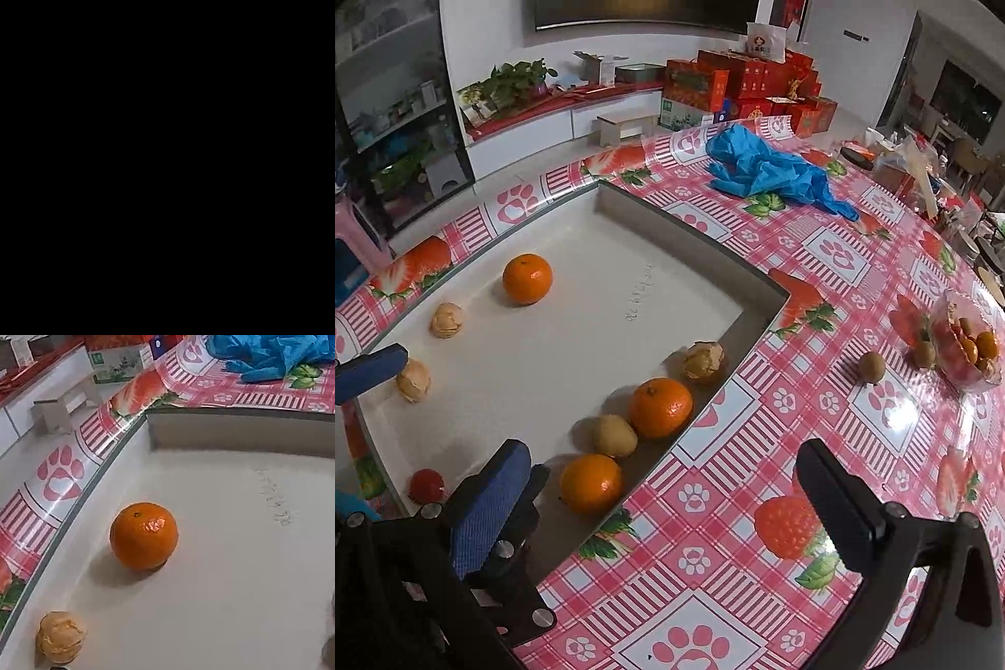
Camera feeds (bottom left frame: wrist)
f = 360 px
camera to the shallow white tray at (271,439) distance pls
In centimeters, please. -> Looks like 26.9 centimeters.
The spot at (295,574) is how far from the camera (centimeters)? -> It's roughly 18.8 centimeters from the lens.
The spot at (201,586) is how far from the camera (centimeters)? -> I'd say 19.7 centimeters.
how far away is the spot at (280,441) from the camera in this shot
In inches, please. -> 10.5 inches from the camera.
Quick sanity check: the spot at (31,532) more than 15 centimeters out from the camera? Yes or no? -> Yes
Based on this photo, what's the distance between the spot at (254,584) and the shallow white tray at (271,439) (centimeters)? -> I get 12.6 centimeters.
